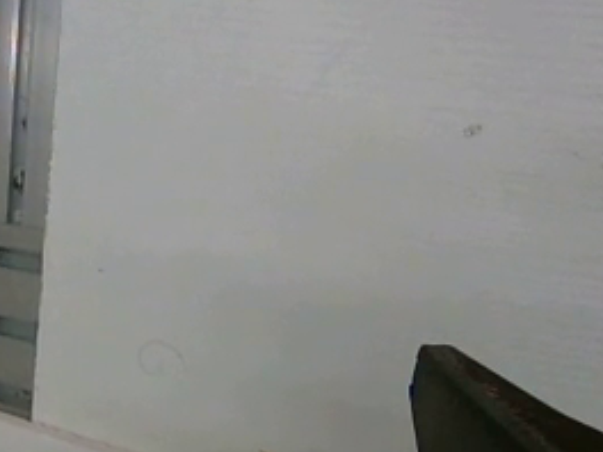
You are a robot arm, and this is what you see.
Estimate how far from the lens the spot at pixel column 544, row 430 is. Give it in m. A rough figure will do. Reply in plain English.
Maybe 0.11m.

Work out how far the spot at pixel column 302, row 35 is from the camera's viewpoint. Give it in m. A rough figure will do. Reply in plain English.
Close to 0.29m.

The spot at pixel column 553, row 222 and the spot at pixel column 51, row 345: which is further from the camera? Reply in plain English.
It would be the spot at pixel column 51, row 345.

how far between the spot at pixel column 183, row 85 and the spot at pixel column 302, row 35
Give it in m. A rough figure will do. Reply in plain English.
Estimated: 0.05m.

